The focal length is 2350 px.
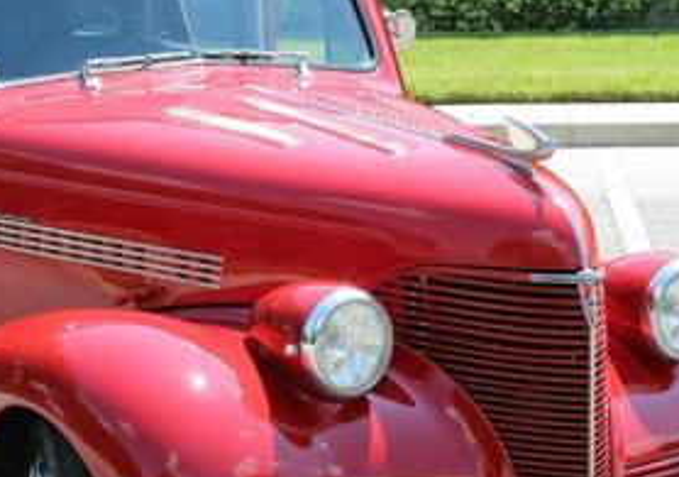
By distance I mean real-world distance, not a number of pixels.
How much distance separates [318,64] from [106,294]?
4.52 ft

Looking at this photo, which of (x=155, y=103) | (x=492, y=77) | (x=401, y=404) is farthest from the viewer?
(x=492, y=77)

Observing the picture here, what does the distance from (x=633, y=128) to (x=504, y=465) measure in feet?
41.8

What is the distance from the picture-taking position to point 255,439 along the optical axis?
15.9ft

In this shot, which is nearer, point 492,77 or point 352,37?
point 352,37

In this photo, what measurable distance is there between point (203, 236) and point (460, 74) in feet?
53.6

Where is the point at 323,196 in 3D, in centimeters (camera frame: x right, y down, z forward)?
(-4, -9, 528)

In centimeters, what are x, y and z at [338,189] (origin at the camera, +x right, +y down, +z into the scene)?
(0, -11, 527)

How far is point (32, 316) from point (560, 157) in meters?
11.6

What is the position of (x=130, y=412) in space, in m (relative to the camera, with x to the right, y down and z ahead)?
(-0.43, 0.36, 4.87)

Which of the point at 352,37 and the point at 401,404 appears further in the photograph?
the point at 352,37

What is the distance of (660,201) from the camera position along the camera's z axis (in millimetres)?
14229

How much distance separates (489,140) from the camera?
18.0ft

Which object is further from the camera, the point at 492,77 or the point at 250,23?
the point at 492,77

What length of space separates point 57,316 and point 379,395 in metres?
0.81

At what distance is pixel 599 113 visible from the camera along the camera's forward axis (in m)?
18.5

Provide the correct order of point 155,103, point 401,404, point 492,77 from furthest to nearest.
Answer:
point 492,77, point 155,103, point 401,404

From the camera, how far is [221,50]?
6.38m

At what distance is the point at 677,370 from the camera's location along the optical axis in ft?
18.4

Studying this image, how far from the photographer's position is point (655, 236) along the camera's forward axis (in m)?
12.7

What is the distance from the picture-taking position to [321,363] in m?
4.93

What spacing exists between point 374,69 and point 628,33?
72.2 feet

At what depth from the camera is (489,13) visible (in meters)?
29.4
